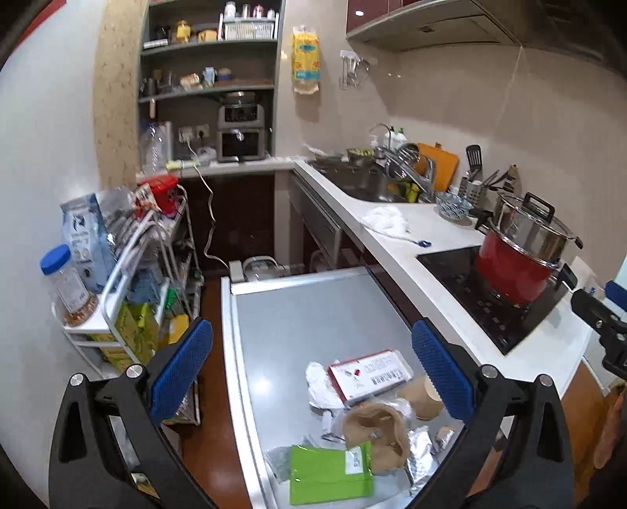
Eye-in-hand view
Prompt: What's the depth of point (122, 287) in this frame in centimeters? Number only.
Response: 46.9

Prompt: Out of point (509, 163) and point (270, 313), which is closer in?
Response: point (270, 313)

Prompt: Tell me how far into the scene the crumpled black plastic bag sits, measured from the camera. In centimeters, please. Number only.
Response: crumpled black plastic bag not found

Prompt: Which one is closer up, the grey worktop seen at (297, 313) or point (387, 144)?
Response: grey worktop seen at (297, 313)

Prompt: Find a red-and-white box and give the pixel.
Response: (368, 376)

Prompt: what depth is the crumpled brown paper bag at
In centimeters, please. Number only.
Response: 27.9

